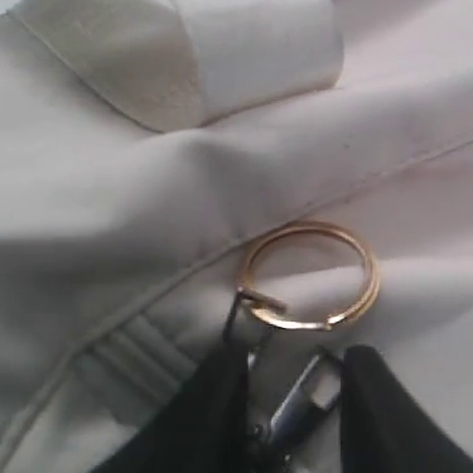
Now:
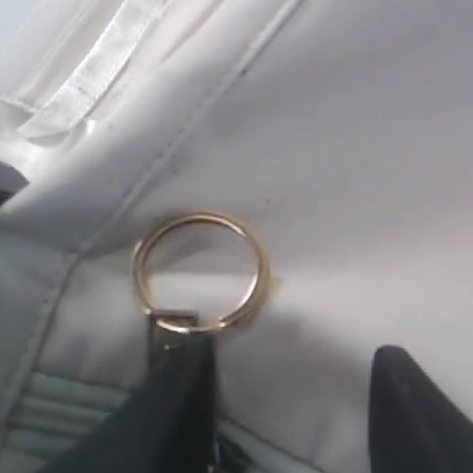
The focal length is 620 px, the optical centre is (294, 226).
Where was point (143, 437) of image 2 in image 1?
on the gripper
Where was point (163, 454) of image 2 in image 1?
on the gripper
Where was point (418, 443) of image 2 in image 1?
on the gripper
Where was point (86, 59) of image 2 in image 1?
out of view
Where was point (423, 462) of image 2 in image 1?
on the gripper
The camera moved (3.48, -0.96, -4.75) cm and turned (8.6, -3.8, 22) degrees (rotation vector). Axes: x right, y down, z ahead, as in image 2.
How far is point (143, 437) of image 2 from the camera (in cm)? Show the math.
Same point in image 1: it moves with the camera, so can't triangulate
Depth ≈ 8.1 cm
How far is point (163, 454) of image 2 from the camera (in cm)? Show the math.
Same point in image 1: it moves with the camera, so can't triangulate
Depth ≈ 7.8 cm
